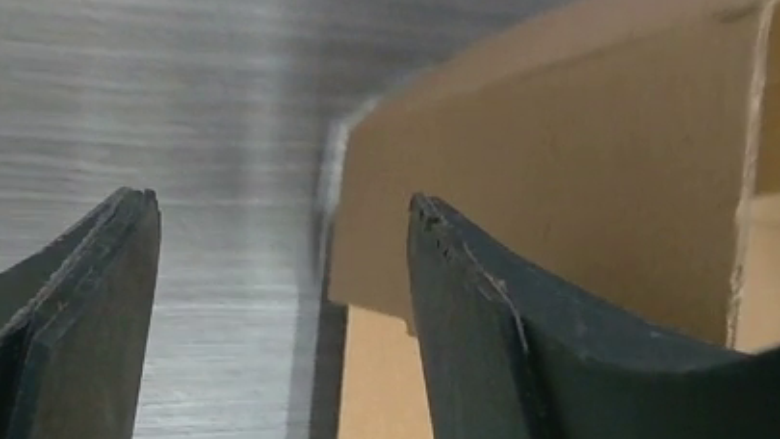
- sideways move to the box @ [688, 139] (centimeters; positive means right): +7.0
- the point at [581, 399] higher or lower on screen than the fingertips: lower
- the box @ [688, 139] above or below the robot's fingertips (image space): above
